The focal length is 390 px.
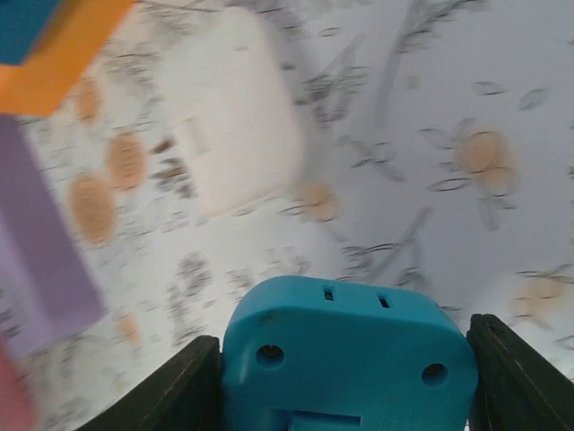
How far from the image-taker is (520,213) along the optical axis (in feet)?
0.349

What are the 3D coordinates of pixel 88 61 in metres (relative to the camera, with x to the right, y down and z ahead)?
(-0.095, -0.074, 0.193)

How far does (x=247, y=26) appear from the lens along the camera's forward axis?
0.127 meters

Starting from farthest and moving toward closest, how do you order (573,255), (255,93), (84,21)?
(84,21) > (255,93) > (573,255)

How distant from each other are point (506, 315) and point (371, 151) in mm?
67

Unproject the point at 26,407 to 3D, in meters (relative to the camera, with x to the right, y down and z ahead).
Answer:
(-0.182, 0.134, 0.281)

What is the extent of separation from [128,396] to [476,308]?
0.328ft

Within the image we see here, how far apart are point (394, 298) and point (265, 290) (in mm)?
29

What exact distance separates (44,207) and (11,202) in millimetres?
15

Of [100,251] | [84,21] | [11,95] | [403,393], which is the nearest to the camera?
[403,393]

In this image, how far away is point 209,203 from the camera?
14.9 centimetres

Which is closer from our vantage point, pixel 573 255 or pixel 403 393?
pixel 403 393

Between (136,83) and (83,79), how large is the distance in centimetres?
3.9

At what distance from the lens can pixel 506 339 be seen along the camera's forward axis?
0.074 m

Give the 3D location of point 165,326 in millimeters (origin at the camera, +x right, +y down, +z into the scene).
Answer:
(-60, 55, 197)

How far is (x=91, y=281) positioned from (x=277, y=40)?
168 millimetres

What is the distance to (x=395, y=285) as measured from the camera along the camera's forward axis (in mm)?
130

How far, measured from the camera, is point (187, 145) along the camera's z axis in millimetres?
150

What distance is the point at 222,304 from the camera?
0.570 feet

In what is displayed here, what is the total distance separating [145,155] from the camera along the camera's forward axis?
0.185 m

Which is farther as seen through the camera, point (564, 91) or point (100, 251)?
point (100, 251)

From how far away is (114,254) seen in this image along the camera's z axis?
8.22 inches

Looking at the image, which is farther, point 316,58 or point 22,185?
point 22,185
